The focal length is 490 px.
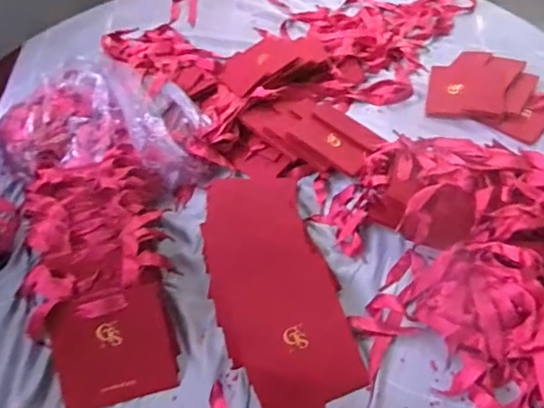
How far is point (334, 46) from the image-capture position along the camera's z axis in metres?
1.072

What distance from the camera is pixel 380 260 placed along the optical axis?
72.5 cm

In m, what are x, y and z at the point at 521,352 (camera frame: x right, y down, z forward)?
(0.315, 0.187, 0.589)

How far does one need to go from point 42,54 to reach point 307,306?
900mm

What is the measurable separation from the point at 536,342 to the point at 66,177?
0.722 metres

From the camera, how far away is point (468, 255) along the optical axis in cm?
66.5

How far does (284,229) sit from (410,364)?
0.823 feet

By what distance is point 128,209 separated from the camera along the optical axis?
2.435 ft

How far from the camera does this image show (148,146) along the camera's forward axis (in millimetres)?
836

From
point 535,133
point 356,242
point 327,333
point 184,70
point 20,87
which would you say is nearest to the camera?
point 327,333

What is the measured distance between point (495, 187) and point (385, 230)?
0.175 meters

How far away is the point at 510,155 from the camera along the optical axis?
2.403 ft

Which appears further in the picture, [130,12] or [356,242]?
[130,12]

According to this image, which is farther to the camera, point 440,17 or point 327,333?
point 440,17

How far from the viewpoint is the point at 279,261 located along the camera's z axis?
2.234ft

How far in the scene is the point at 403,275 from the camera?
70.8cm

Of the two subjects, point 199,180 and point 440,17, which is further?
point 440,17

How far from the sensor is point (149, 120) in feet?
2.740

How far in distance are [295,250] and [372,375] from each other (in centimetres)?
19.5

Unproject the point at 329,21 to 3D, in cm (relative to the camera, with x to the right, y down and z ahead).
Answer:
(13.7, -42.1, 112.7)

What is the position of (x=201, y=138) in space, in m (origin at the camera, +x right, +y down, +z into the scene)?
(-0.120, -0.114, 0.864)

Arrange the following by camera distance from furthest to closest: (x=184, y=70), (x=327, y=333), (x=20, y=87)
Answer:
(x=20, y=87), (x=184, y=70), (x=327, y=333)

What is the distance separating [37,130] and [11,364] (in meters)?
0.394
